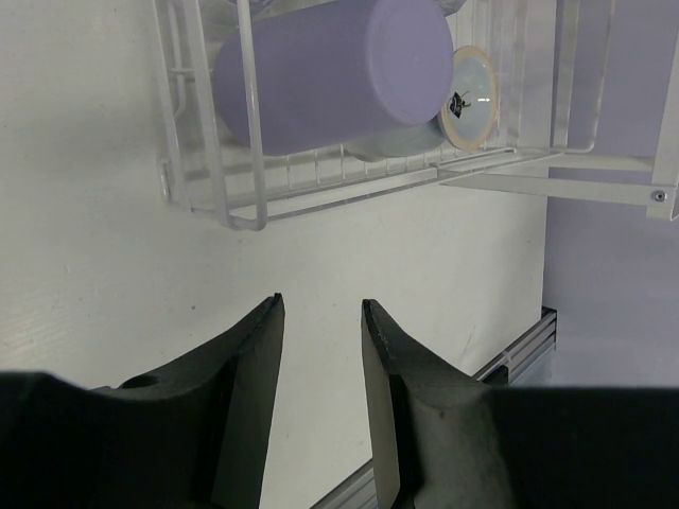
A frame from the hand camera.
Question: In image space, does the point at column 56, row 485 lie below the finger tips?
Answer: yes

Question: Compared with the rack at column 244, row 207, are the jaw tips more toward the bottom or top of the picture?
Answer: bottom

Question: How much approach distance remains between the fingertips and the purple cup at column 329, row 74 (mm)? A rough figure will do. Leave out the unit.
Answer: 104

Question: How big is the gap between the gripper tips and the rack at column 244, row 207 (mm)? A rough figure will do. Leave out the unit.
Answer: 209

